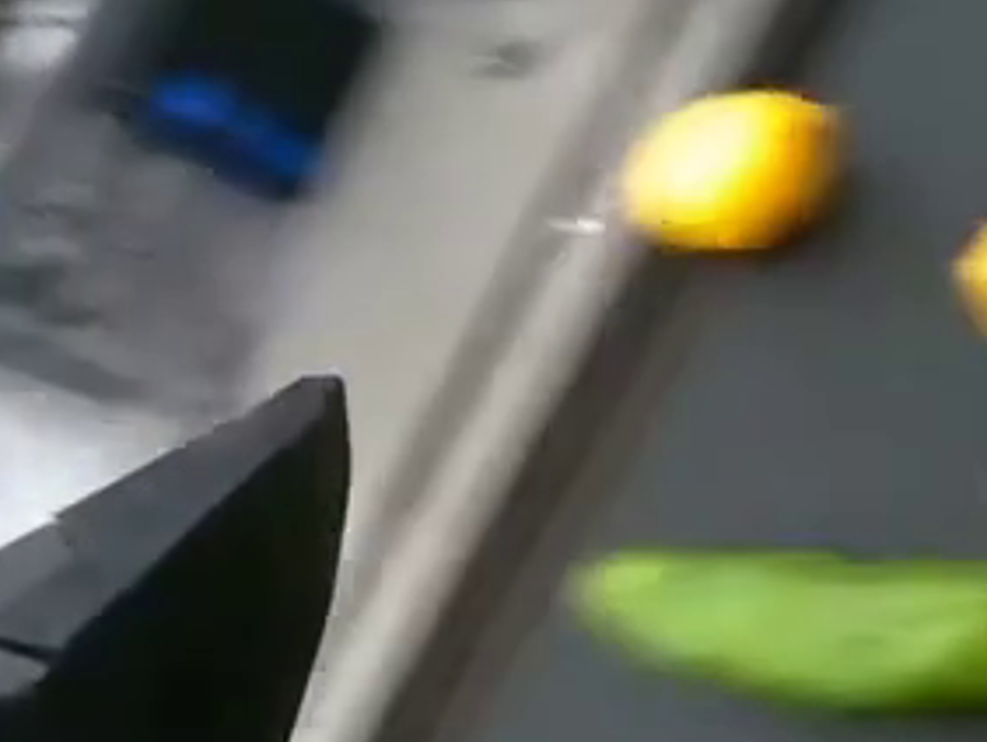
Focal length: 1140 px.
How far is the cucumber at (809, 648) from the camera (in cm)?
33.3
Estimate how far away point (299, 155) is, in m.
2.515
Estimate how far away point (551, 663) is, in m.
0.451
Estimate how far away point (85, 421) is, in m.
3.130
